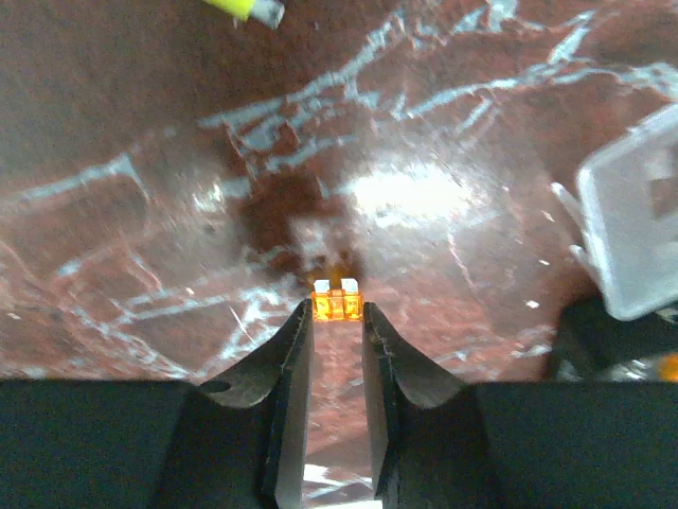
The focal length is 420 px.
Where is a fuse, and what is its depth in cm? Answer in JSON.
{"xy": [335, 304], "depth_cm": 14.3}
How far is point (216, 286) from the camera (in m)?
0.14
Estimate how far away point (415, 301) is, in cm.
16.5
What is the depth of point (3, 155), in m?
0.10
